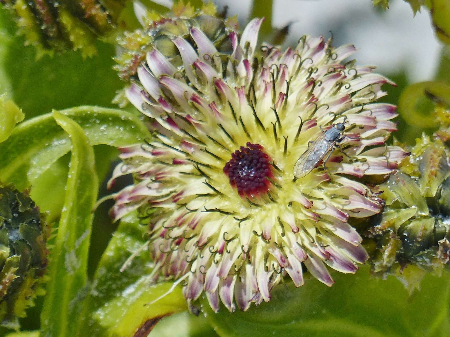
- width (the flower head at pixel (253, 162)) (inches): 1.2
- the fly camera distance (inches): 3.0
